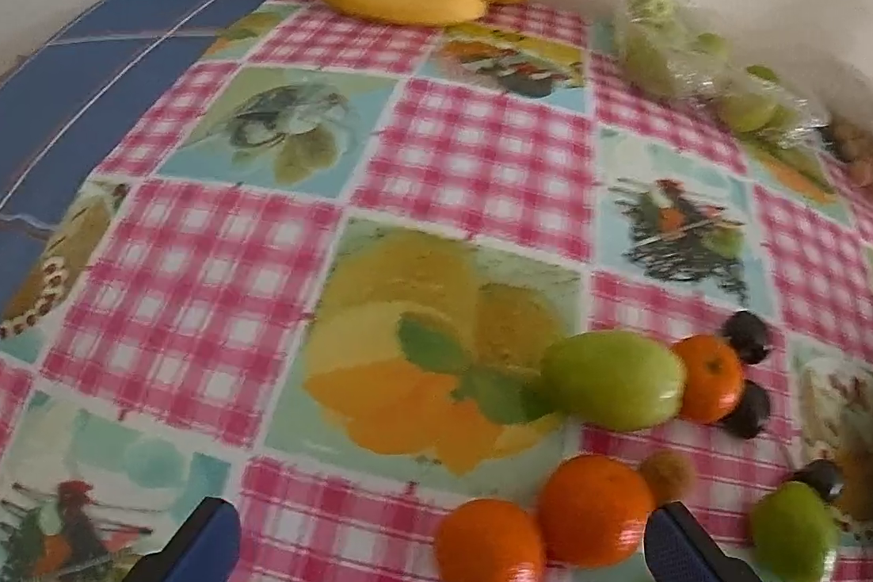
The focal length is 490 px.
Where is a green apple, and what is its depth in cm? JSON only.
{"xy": [617, 378], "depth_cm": 16.2}
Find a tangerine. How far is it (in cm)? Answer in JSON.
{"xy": [595, 503], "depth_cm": 14.2}
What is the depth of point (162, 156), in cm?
23.1
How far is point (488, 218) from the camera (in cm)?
22.8
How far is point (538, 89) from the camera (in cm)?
28.3
